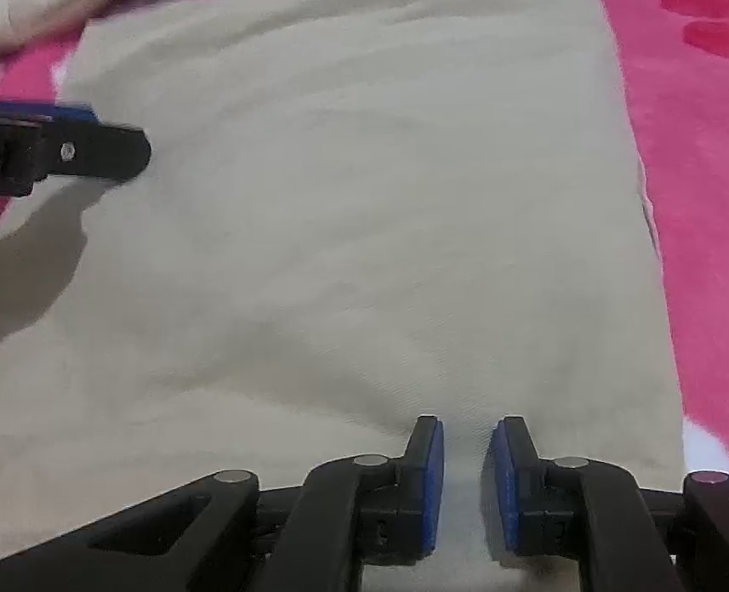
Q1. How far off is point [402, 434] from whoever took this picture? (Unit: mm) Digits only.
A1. 154

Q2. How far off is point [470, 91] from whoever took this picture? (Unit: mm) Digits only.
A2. 194

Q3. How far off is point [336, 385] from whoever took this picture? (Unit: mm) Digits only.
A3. 161

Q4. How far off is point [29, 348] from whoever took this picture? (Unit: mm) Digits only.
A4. 169

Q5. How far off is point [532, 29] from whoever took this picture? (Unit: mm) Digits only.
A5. 202

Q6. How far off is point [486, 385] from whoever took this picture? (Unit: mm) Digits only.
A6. 158

